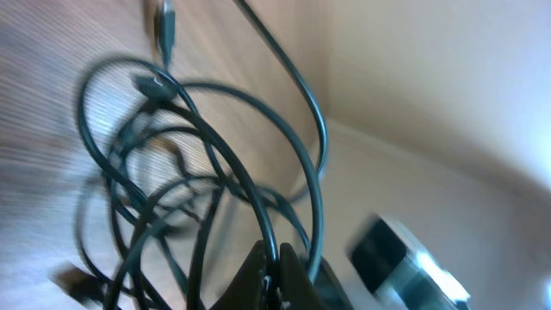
### Quick one: depth of the spot at pixel (x=338, y=235) (cm)? Round it.
The spot at pixel (x=338, y=235) sits about 87 cm away.

### Hey, which is nearer the camera, the spot at pixel (x=374, y=39) or the spot at pixel (x=95, y=226)?
The spot at pixel (x=95, y=226) is closest.

### Find the distance between the spot at pixel (x=273, y=15) and the camera. Report lengths in cm. Round it.
The spot at pixel (x=273, y=15) sits about 31 cm away.

### What's farther from the viewpoint: the spot at pixel (x=357, y=134) or the spot at pixel (x=104, y=188)?
The spot at pixel (x=357, y=134) lies farther out.

### what is distance of the spot at pixel (x=40, y=65) to the camera
Report lengths in cm. Round it.
It's about 13 cm away.

### what's the real distance the spot at pixel (x=95, y=226) to the spot at pixel (x=374, y=39)
Report lengths in cm. Round it.
Looks like 52 cm.

